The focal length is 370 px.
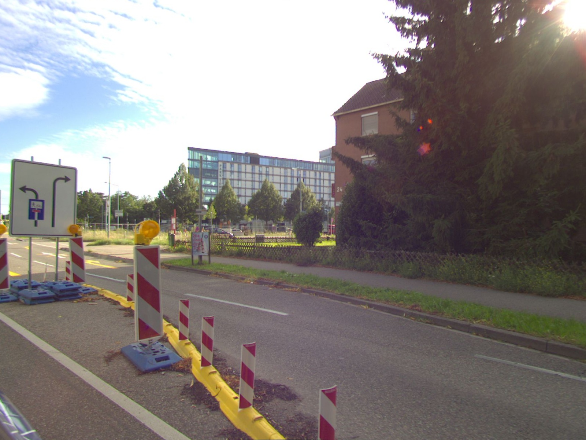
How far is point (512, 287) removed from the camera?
27.0 ft

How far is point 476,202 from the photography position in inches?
477

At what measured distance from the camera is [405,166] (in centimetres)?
1399

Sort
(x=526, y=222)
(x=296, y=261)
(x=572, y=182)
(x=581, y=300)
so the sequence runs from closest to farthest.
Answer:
(x=581, y=300) < (x=526, y=222) < (x=572, y=182) < (x=296, y=261)

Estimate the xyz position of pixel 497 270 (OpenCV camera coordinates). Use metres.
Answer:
(4.89, 1.18, 8.82)

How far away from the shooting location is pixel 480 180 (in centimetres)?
1168

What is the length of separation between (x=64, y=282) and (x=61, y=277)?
1.66 m

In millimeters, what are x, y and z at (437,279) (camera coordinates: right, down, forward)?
(3794, 1536, 9677)

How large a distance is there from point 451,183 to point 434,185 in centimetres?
75

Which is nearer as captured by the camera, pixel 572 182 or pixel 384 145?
pixel 572 182

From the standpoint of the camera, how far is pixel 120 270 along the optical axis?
1328 cm

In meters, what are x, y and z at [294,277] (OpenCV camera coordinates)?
(0.04, 1.54, 10.11)

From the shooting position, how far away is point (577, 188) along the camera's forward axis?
37.1ft

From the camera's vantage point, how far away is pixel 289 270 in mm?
12395

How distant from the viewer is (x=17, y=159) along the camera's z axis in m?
7.93

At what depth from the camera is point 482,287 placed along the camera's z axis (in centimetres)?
868

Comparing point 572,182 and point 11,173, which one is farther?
point 572,182

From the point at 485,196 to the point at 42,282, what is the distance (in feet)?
46.4

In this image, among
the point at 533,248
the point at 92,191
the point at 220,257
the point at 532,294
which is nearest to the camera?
the point at 532,294

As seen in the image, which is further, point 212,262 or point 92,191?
point 212,262

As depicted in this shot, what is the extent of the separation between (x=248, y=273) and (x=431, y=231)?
5.83 meters

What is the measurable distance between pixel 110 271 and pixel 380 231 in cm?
1048

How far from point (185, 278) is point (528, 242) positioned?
9.57 meters
